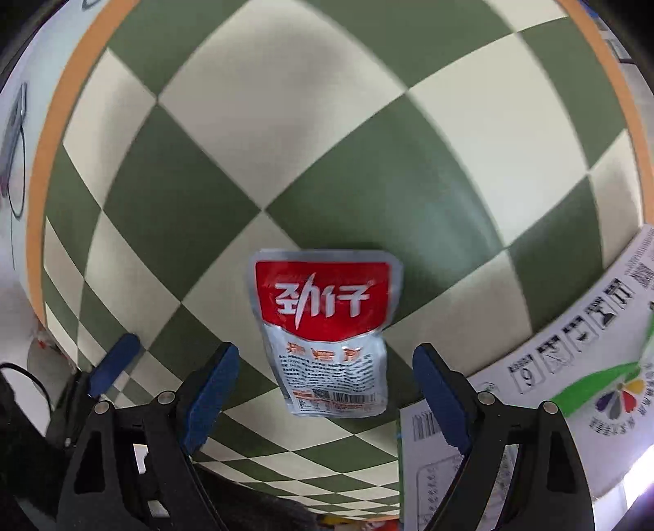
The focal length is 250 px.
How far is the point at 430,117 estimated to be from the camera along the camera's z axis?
0.080 metres

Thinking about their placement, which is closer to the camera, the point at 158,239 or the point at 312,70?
the point at 312,70

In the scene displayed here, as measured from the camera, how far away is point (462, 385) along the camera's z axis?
77 millimetres

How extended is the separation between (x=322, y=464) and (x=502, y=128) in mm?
324

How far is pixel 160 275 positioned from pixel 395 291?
5.26 inches

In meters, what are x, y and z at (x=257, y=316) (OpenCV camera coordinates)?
(-0.035, 0.020, 0.131)

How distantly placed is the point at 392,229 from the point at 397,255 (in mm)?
12

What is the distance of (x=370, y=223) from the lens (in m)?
0.105

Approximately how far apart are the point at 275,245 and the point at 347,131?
0.060m

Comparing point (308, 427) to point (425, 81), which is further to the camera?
point (308, 427)

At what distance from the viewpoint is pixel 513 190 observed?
0.087 metres

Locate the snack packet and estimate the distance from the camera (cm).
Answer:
(323,327), 11.9 cm

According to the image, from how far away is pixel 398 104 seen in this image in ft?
0.262

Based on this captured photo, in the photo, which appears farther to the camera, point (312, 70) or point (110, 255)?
point (110, 255)

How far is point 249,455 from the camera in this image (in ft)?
0.785

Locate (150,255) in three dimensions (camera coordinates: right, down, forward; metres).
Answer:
(-0.104, -0.015, 0.125)

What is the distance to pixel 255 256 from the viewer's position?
0.118 m

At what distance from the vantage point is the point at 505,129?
2.96 inches
